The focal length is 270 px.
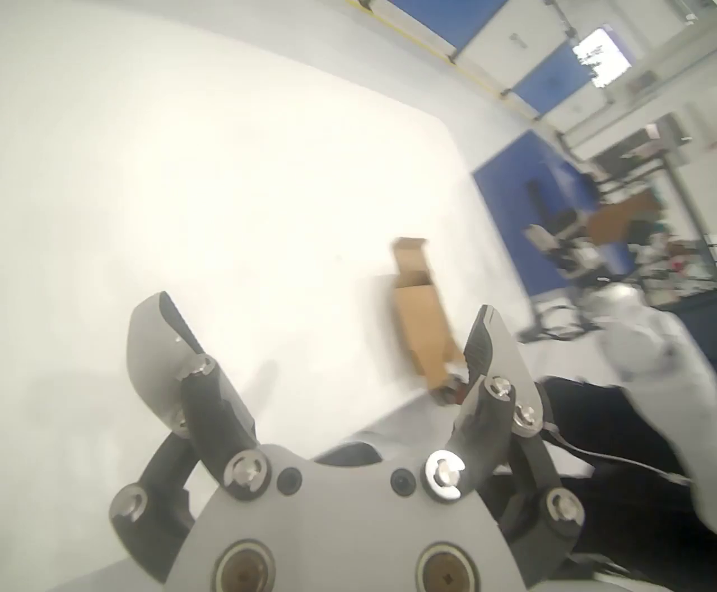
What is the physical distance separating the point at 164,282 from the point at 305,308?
14.3cm

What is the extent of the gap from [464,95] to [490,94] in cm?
107.9

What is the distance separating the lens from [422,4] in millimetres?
2550

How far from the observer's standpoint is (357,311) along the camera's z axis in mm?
355

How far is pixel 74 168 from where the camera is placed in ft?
0.763

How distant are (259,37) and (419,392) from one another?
2133mm

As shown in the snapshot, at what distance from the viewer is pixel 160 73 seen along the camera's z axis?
0.311 m

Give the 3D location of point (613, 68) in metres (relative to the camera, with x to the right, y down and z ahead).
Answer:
(4.514, -3.879, 3.954)

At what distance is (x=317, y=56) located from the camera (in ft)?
5.734

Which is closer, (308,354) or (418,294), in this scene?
(308,354)

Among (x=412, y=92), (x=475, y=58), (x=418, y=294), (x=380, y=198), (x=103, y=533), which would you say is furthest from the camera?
(x=475, y=58)

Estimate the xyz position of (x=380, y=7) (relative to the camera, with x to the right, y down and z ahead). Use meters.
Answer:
(0.323, -2.911, 2.509)

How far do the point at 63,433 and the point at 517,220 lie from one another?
2.786ft

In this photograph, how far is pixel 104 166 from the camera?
248mm

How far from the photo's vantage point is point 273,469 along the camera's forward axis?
0.198ft

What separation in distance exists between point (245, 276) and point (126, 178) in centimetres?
15.0

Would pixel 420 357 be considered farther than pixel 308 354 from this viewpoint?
Yes

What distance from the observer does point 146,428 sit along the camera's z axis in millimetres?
202

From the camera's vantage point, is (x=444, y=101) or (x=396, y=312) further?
(x=444, y=101)

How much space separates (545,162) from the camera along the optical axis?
628 mm

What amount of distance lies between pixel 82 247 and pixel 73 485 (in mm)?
185

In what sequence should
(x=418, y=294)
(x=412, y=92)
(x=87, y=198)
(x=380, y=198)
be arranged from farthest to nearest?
(x=412, y=92) → (x=380, y=198) → (x=418, y=294) → (x=87, y=198)

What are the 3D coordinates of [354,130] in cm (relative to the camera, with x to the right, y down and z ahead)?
(1.1, -30.7, 49.1)
